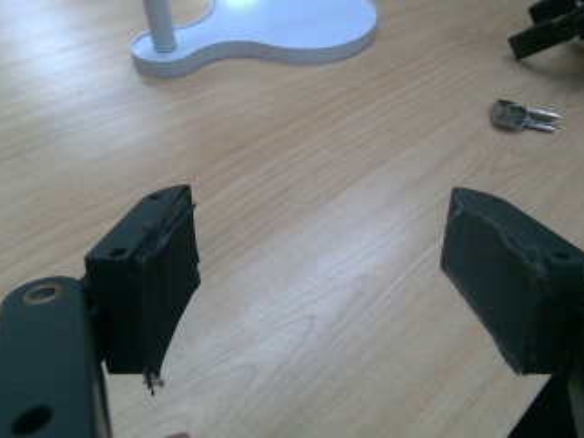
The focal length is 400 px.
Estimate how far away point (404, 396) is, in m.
0.188
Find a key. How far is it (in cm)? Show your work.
Pixel: (521, 117)
Endpoints: (489, 110), (553, 126)
Size in pixels = √((553 − 489)² + (126 − 110)²) = 66 px
Real size ≈ 5.3 cm
Depth = focal length × real size ÷ size in pixels = 400 × 5.3 ÷ 66 = 32.1 cm
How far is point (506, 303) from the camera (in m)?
0.082
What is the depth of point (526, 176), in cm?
28.8
